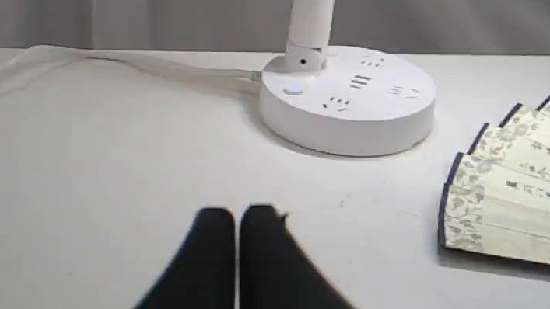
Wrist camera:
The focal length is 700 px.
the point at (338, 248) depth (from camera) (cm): 45
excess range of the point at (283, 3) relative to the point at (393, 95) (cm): 75
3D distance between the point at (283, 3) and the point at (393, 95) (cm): 79
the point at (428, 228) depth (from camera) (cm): 47
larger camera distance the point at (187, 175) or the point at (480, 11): point at (480, 11)
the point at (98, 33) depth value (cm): 134
